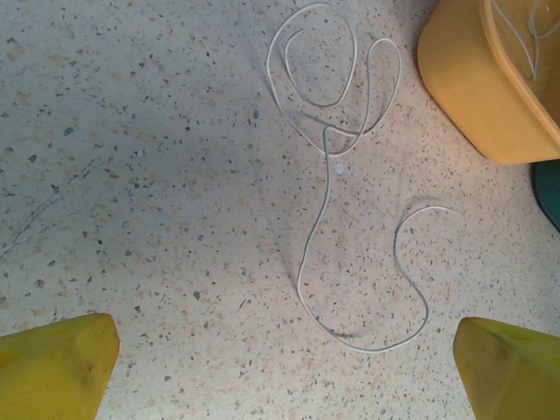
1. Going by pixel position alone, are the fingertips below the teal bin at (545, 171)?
Yes.
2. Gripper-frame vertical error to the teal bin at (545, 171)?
Go 3.4 cm down.
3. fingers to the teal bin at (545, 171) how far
My estimate: 32.6 cm.
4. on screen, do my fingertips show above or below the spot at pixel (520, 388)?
The fingertips appear above the spot at pixel (520, 388) in the photo.
